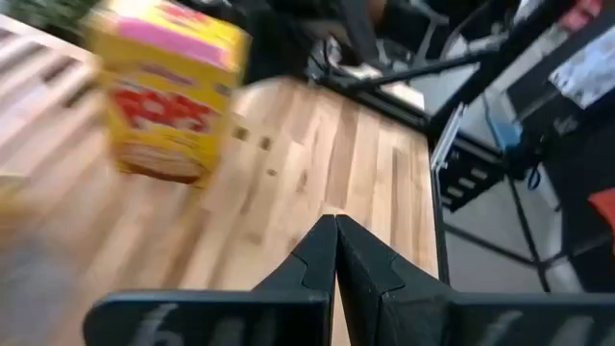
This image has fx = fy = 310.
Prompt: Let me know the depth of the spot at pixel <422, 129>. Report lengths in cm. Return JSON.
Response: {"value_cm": 75}

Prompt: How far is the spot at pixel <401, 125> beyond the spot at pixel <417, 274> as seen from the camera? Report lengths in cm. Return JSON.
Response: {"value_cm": 68}

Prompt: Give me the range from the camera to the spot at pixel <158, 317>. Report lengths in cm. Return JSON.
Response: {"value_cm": 4}

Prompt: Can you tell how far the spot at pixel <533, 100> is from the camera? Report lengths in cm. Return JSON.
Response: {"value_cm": 332}

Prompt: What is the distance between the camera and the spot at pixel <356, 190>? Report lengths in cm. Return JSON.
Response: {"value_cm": 56}

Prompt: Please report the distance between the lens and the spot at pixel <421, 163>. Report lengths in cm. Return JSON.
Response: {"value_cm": 69}

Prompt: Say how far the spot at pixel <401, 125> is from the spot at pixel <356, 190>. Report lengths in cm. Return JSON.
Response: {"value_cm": 27}

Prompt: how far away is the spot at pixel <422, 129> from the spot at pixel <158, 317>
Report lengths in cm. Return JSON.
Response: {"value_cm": 78}

